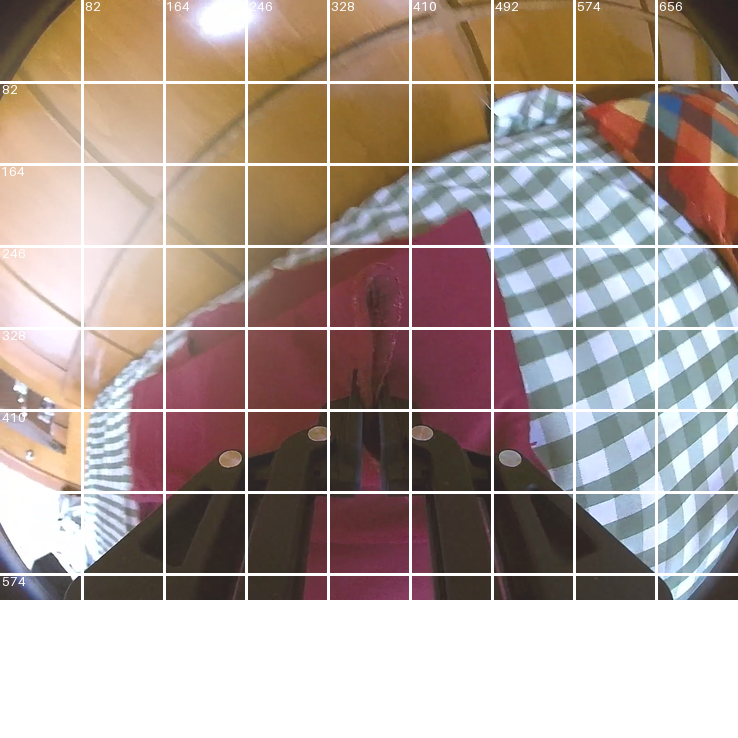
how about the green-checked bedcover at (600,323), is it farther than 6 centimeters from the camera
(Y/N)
Y

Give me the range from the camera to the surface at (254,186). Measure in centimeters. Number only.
27.9

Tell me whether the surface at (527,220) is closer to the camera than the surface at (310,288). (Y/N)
Y

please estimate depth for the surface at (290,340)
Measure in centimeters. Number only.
18.4

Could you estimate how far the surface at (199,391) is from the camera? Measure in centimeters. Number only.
21.1

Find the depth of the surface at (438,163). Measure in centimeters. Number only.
24.1

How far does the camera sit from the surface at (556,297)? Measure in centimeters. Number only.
14.0

